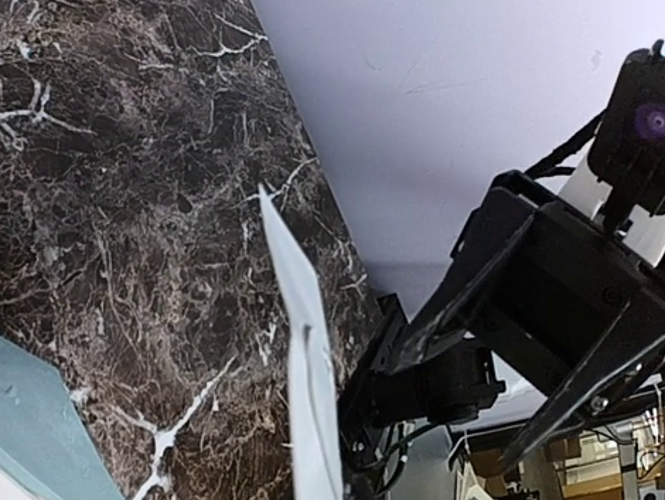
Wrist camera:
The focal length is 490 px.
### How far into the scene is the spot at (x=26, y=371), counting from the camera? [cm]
17.3 centimeters

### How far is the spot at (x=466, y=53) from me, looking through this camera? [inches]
23.3 inches

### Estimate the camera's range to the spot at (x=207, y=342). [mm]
343 millimeters

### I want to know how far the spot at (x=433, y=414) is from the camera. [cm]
46.8 centimeters

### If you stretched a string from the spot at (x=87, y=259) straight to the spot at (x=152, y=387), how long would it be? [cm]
8.9 centimeters

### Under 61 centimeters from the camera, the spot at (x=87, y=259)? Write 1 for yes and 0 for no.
1

